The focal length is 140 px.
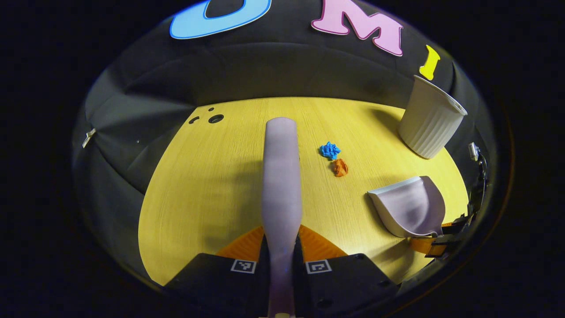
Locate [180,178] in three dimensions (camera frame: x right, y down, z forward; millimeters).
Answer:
(-234, 45, 264)

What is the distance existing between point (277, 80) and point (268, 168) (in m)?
0.417

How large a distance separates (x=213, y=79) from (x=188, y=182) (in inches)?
14.42

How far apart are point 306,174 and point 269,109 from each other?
0.289m

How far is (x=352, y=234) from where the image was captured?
193 mm

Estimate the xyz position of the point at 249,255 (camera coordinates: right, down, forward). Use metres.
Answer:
(-0.024, 0.077, 0.078)

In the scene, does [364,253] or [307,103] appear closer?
[364,253]

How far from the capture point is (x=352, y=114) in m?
0.432

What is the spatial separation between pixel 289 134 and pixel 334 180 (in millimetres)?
182

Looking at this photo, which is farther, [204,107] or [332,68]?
[204,107]

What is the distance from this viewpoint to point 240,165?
0.290 m

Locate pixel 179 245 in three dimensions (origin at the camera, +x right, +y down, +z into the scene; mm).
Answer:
(-192, 180, 165)

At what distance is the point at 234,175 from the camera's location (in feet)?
0.902

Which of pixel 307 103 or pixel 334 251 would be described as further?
pixel 307 103

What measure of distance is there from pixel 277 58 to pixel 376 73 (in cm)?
36.1

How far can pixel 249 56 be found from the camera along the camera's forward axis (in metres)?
0.294

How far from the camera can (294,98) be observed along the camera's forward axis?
49.0cm

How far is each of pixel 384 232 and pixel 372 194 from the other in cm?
9.4

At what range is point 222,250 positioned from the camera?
8.1 cm

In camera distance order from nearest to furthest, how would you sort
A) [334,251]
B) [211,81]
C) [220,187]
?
1. [334,251]
2. [220,187]
3. [211,81]

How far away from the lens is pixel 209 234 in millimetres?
191

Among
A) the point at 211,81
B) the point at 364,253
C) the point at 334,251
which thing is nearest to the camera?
the point at 334,251

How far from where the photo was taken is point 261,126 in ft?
1.247
